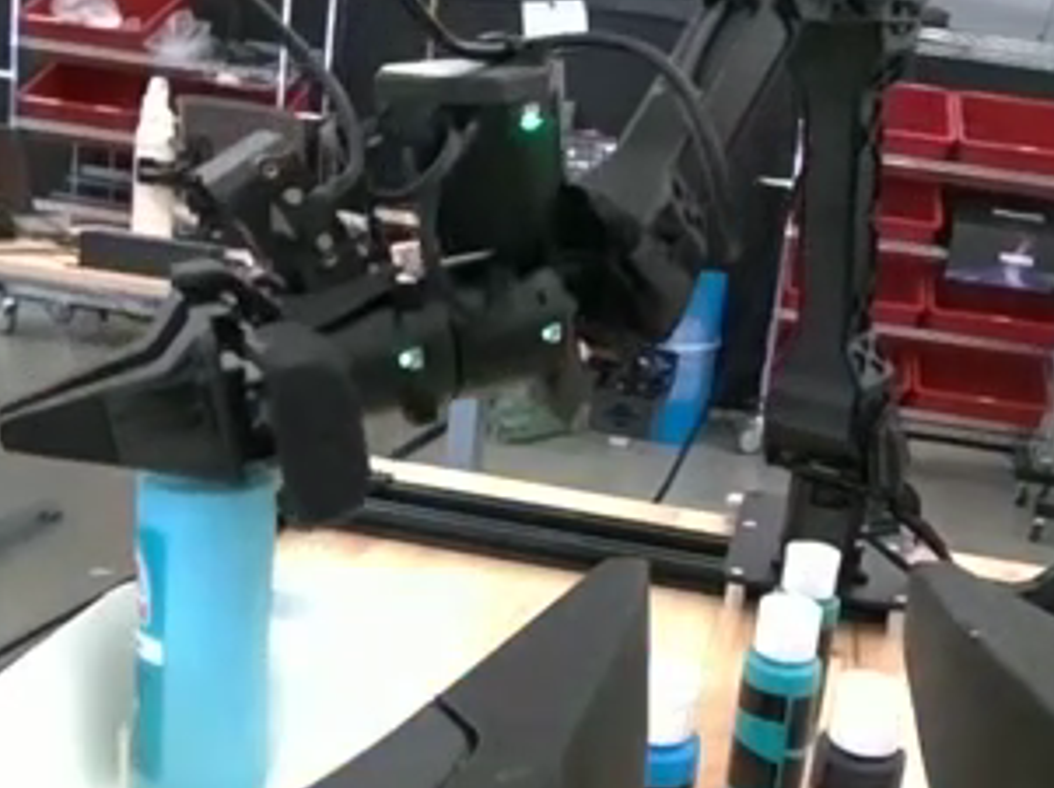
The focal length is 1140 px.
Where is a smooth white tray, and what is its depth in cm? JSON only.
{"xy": [15, 765], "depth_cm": 38.3}
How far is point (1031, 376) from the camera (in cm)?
459.4
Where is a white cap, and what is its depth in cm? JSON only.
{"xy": [786, 639], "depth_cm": 48.1}
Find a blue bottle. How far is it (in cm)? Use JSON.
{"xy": [201, 520], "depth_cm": 40.6}
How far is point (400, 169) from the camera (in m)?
0.417
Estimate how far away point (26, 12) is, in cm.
472.0
